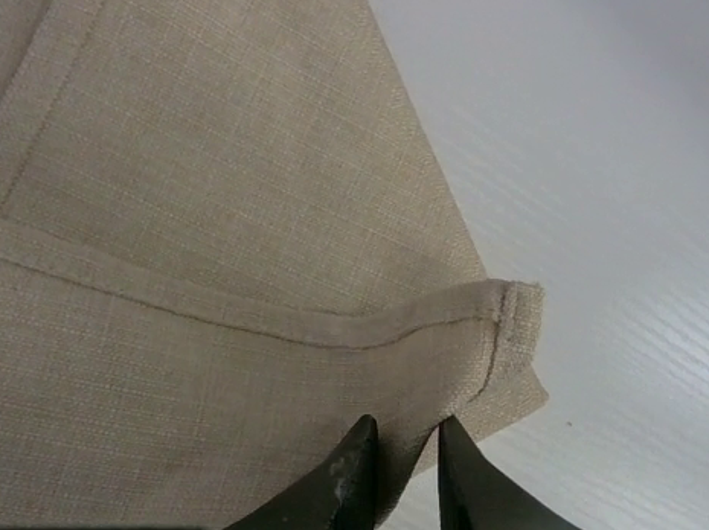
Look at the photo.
(1) Along the approach direction, how far must the gripper still advance to reach the cloth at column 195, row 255?
Options: 0.012 m | 0.042 m | 0.022 m
Solution: 0.042 m
(2) Identify whether the cloth is left or right of the gripper in the image.
Options: right | left
Solution: left
